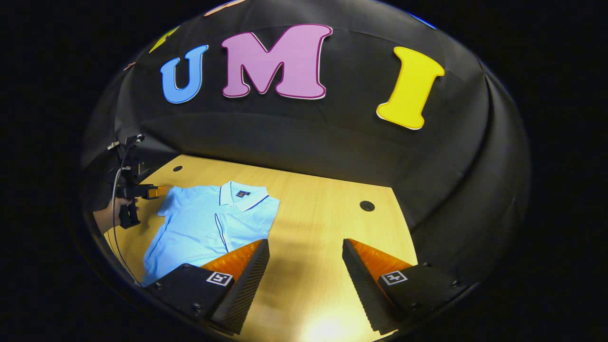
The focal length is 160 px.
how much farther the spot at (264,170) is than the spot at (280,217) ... 21.3 centimeters
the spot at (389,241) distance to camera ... 33.7 centimeters
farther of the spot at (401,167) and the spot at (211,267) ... the spot at (401,167)
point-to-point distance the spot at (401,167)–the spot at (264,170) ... 54.9 centimeters
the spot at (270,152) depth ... 57.3 centimeters
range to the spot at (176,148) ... 62.3 centimeters
